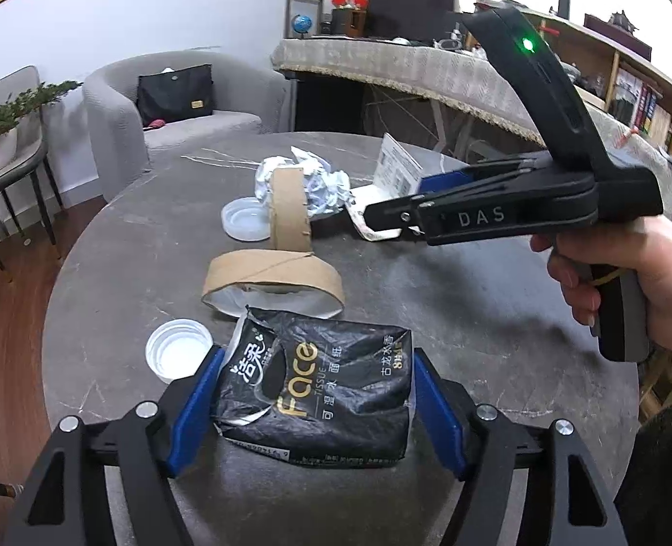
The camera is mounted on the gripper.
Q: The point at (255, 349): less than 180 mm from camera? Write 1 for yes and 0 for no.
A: 1
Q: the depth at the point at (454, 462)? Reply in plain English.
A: Its depth is about 63 mm.
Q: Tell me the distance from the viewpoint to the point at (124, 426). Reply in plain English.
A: That's 56 mm.
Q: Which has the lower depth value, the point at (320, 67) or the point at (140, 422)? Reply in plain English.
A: The point at (140, 422).
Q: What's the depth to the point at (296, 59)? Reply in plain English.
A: It's roughly 1227 mm from the lens.
